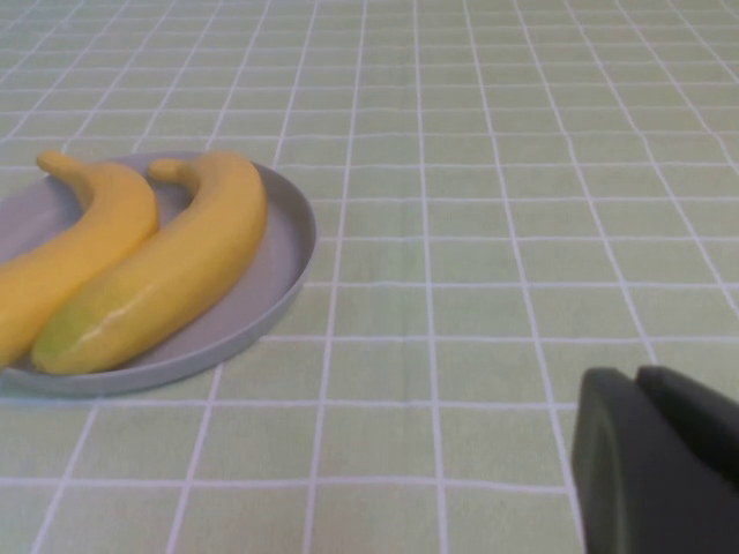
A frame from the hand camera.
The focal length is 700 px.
Input: Depth of the grey-blue plate located at (x=278, y=266) from the viewer, in cm? Number only.
Output: 37.0
Input: Less than 20 cm between the lens and the surface at (x=57, y=435)?
Output: No
Input: How far away from the viewer does the bananas located at (x=163, y=271) sit, in cm? Number only.
Output: 30.7
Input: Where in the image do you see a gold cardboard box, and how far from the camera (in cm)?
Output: Gold cardboard box not found
